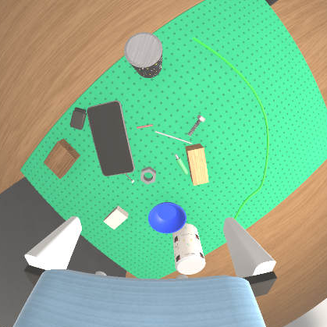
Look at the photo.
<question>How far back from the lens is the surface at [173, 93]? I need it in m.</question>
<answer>0.364 m</answer>
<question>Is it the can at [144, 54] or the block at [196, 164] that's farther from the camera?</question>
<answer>The block</answer>
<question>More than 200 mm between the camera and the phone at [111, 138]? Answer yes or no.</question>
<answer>Yes</answer>
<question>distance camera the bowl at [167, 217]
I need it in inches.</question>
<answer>17.9 in</answer>
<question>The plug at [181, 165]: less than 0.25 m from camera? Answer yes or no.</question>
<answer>No</answer>
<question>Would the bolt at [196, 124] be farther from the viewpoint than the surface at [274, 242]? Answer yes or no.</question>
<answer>No</answer>
